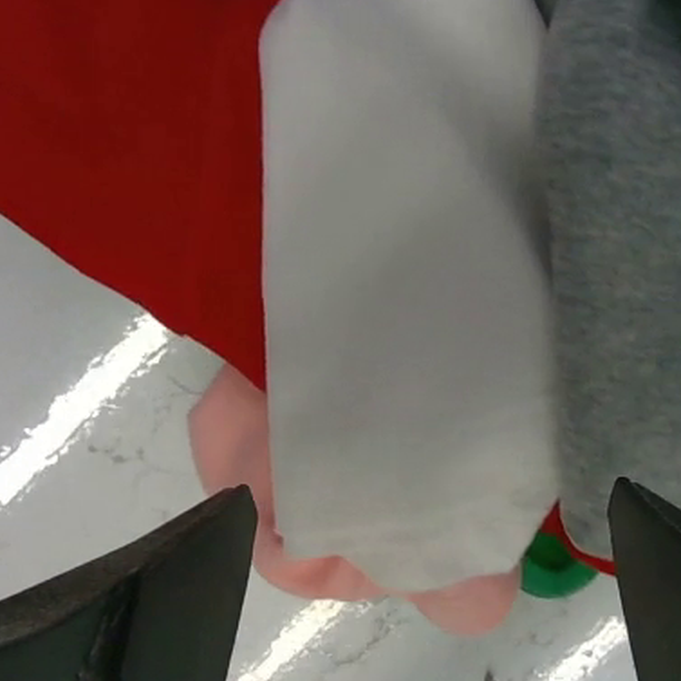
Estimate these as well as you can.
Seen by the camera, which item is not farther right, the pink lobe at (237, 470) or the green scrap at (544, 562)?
The pink lobe
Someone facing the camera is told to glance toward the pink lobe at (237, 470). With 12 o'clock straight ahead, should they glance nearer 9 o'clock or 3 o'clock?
3 o'clock
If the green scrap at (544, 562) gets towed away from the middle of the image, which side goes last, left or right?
Left
